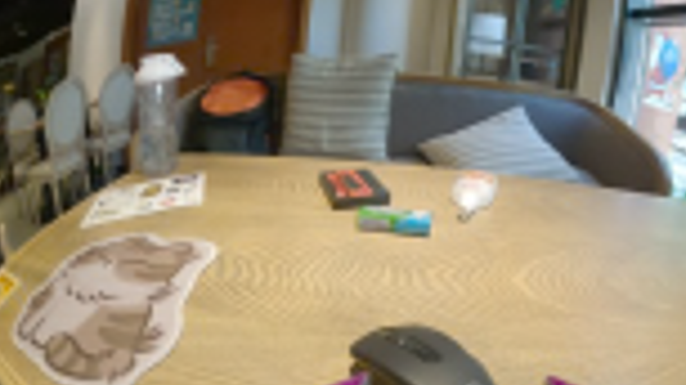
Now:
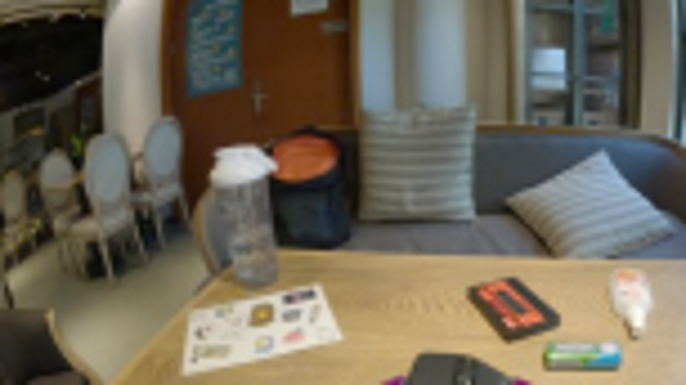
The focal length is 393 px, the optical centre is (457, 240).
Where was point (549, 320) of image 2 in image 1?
[377, 195]
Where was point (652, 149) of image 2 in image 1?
[572, 109]
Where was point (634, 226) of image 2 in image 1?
[538, 173]
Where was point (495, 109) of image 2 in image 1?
[433, 72]
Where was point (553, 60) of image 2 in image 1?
[493, 27]
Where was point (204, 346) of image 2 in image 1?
[101, 210]
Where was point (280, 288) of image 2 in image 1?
[173, 175]
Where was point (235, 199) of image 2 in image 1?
[148, 95]
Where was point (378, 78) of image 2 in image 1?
[324, 35]
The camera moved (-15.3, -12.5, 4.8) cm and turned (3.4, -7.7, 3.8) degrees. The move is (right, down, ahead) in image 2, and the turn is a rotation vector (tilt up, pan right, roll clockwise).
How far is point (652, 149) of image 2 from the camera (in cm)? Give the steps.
Match in image 1: (572, 109)
Lens distortion: too large to triangulate
Depth ≈ 146.8 cm
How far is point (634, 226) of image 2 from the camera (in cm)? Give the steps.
Match in image 1: (538, 173)
Lens distortion: too large to triangulate
Depth ≈ 120.8 cm
